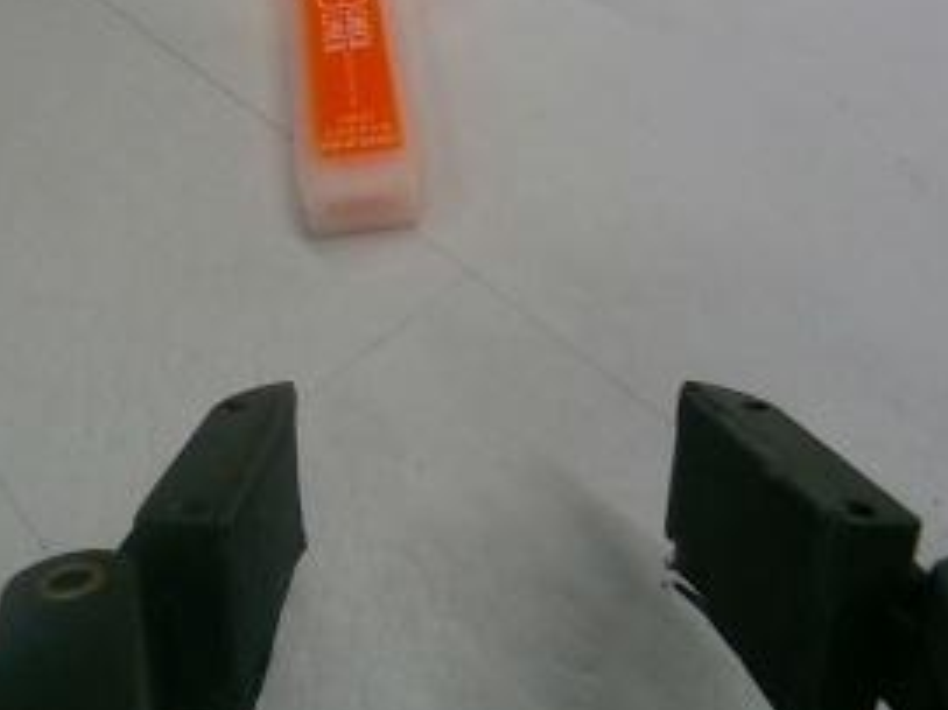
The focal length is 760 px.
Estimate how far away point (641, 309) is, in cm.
14.7
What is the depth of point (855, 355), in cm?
13.9
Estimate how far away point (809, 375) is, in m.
0.137
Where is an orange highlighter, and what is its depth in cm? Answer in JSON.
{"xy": [355, 145], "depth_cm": 15.3}
